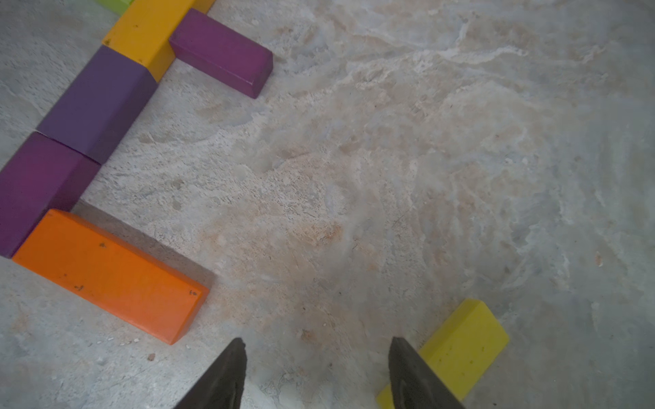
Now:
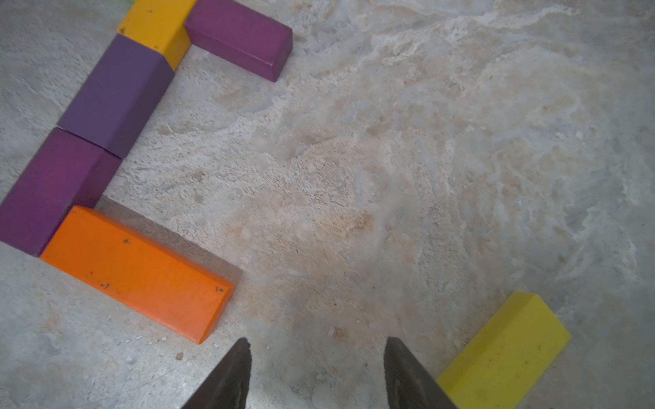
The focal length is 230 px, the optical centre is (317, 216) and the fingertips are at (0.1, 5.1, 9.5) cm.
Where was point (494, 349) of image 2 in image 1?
[444, 350]
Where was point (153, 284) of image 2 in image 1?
[128, 287]
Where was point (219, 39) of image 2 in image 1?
[202, 56]
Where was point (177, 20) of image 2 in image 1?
[162, 36]
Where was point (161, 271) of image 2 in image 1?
[136, 274]
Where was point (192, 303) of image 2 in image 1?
[166, 306]
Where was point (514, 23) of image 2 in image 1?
[473, 59]
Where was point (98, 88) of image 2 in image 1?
[81, 95]
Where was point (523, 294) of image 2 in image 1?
[472, 301]
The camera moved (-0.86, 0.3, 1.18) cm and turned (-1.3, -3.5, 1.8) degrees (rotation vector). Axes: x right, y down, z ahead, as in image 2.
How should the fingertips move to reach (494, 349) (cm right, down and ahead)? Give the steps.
Same point in image 1: (444, 350)
Lens distortion: small
Without the rotation = (444, 350) rotated by (1.3, 3.5, -1.8) degrees = (465, 344)
Shift in x = 465 - 494 = -29 px
Pixels from centre = 465 - 317 = 148 px
Depth = (focal length * move right - pixels from centre * move ahead) / shift = (230 * (-0.86) - 148 * 1.18) / (-29) = (-197.8 - 174.64) / (-29) = -372.44 / (-29) = 12.8 cm
Right of the camera ≈ 9.9 cm
Down from the camera ≈ 6.9 cm
From the fingertips = (right, down, depth) - fingertips = (9.9, 6.9, 12.8) - (0.1, 5.1, 9.5) = (9.8, 1.8, 3.3) cm
Between the fingers? no
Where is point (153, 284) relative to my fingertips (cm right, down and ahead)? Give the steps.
Same point in image 1: (128, 287)
Lens distortion: small
Without the rotation = (128, 287) rotated by (1.3, 3.5, -1.8) degrees = (154, 284)
Shift in x = 154 - 153 = 1 px, too small to triangulate
Estimated depth ≈ 11.8 cm
Right of the camera ≈ -8.4 cm
Down from the camera ≈ 3.2 cm
From the fingertips = (right, down, depth) - fingertips = (-8.4, 3.2, 11.8) - (0.1, 5.1, 9.5) = (-8.5, -1.9, 2.3) cm
Between the fingers? no
